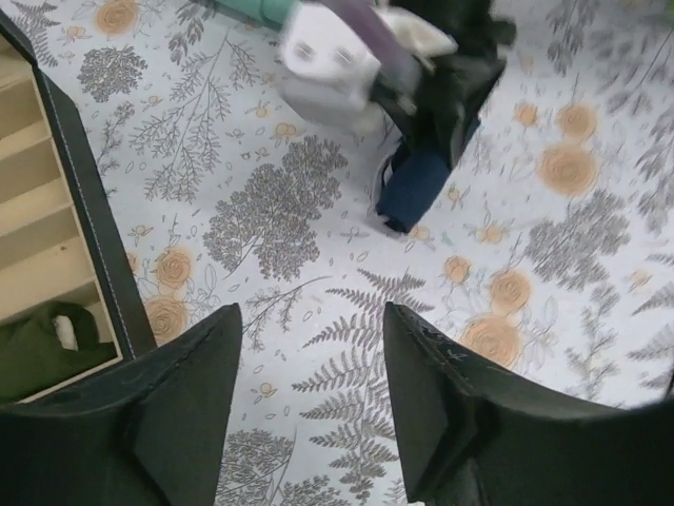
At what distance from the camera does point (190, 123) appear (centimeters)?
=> 37.3 cm.
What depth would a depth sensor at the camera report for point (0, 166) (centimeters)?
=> 32.7 cm.
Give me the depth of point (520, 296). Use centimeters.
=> 32.7 cm.
